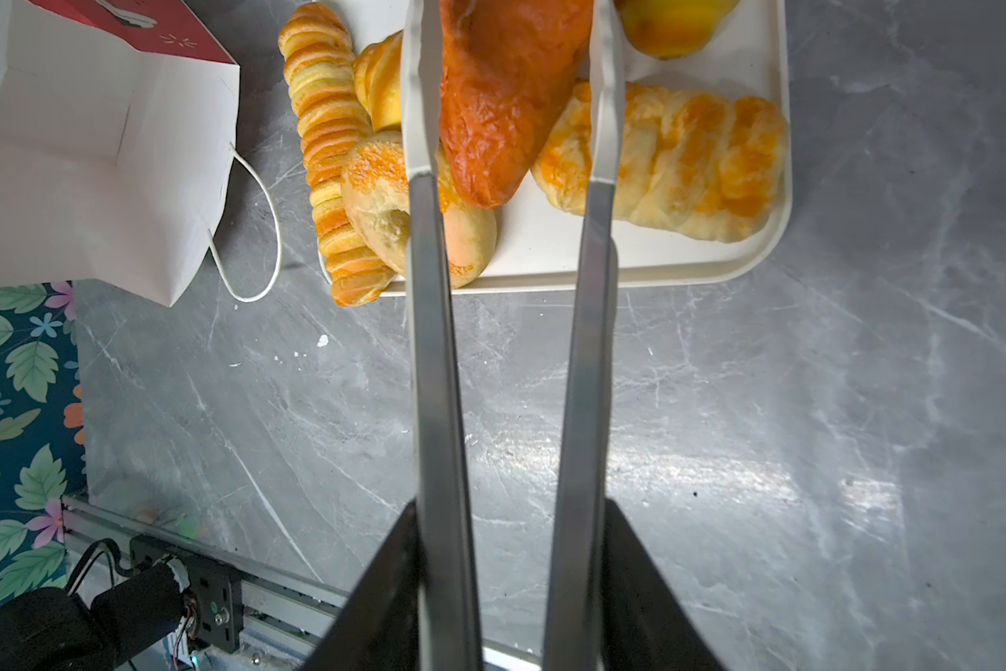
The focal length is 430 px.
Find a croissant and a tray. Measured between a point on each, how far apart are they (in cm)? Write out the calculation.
Croissant: pixel (313, 40), depth ≈ 29.5 cm
Tray: pixel (741, 66), depth ≈ 20.4 cm
Difference in the image plane ≈ 25.3 cm
Depth difference = 29.5 - 20.4 = 9.1 cm
Total distance = √(difference in the image plane² + depth difference²) = √(25.3² + 9.1²) = 26.9 cm
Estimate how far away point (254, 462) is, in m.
0.395
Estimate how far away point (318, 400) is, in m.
0.352
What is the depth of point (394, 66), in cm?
24.0
